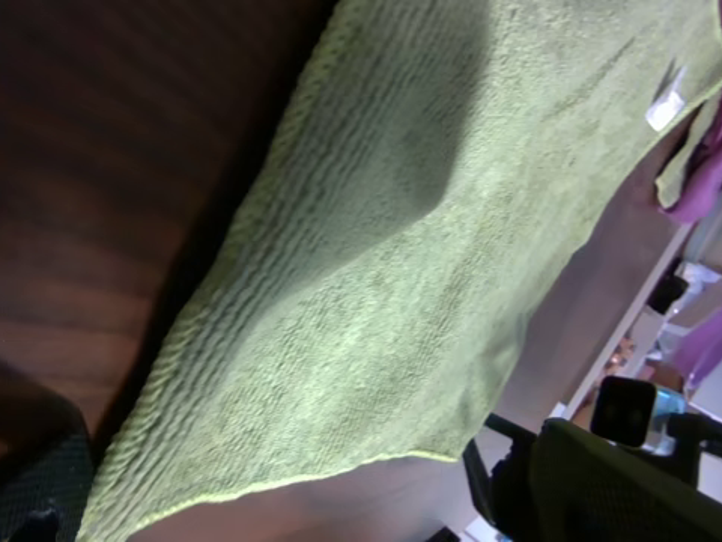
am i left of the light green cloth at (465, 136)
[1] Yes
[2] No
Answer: 1
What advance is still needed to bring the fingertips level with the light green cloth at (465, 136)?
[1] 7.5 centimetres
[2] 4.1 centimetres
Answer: 1
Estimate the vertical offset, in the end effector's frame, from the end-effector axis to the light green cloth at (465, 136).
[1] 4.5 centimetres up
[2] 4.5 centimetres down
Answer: 1
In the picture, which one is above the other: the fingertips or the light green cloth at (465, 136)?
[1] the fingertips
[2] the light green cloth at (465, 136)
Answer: 2
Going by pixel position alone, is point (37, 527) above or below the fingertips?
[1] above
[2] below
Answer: 2
